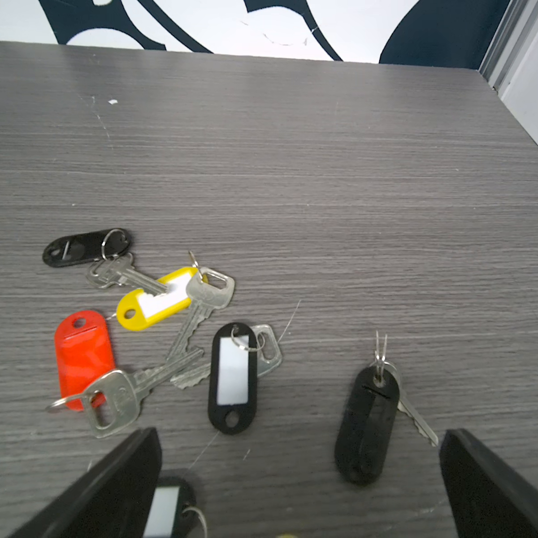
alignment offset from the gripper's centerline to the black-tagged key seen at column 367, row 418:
right 0.03 meters, down 0.03 meters
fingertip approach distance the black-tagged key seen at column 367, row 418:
0.03 meters
